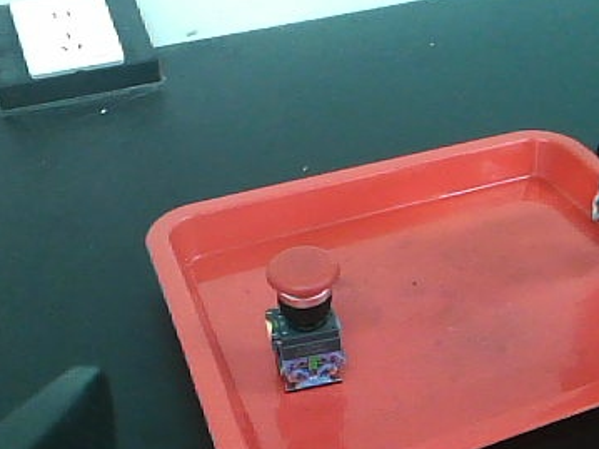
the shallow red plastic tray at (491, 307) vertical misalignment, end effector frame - down 17.4cm
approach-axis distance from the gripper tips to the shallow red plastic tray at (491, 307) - 35.6cm
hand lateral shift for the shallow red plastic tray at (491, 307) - right 8.1cm
